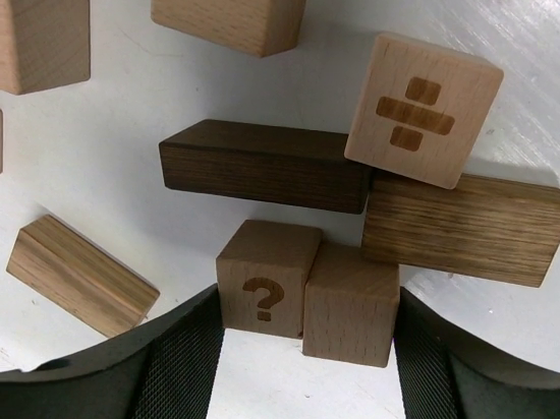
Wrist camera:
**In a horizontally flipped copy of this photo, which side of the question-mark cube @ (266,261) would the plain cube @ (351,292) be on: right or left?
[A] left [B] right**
A

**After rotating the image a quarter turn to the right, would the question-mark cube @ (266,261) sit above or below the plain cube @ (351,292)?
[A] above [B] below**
A

